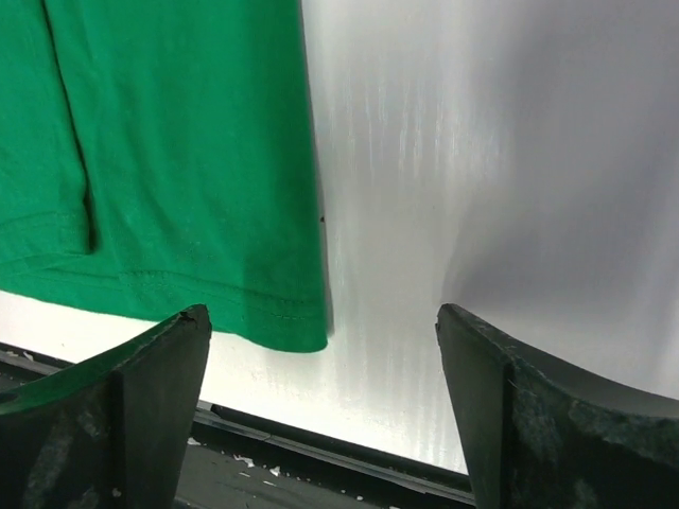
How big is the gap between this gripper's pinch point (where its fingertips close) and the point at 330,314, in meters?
0.028

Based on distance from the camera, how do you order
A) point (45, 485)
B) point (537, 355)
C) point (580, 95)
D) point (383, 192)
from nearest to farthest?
point (45, 485), point (537, 355), point (580, 95), point (383, 192)

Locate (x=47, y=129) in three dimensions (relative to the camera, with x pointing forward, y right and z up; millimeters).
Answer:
(208, -138, 59)

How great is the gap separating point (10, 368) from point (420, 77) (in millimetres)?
301

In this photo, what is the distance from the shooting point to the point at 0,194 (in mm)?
235

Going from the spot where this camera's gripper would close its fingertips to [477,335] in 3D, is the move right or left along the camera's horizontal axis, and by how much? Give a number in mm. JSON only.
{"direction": "right", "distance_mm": 39}

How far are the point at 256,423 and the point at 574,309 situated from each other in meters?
0.144

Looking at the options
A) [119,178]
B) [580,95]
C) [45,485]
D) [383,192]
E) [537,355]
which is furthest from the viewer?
[119,178]

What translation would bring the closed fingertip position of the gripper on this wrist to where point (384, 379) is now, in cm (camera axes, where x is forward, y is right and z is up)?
(2.6, 2.3, -2.8)

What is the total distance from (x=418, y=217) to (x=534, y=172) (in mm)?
38

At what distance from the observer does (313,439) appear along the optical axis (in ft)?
0.642

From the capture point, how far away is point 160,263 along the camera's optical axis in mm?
198

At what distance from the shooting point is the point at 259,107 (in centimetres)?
16.2

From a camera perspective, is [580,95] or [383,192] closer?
[580,95]

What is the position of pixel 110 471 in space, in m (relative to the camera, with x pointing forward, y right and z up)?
(0.079, -0.041, -0.039)

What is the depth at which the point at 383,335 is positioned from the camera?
0.171 metres

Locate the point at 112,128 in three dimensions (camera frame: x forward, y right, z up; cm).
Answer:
(19.1, -9.7, 5.4)

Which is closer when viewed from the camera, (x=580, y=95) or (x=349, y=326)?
(x=580, y=95)

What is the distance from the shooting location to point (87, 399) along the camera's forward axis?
7.4 cm

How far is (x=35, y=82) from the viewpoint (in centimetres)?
20.3

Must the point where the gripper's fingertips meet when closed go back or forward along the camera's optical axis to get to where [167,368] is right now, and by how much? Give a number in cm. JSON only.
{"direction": "back", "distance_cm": 4.2}

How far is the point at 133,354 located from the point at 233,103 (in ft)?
0.340

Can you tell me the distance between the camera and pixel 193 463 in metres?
0.228

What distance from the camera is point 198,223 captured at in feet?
0.605

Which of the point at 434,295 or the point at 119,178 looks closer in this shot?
the point at 434,295

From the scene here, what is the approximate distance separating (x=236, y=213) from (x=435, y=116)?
0.271 ft
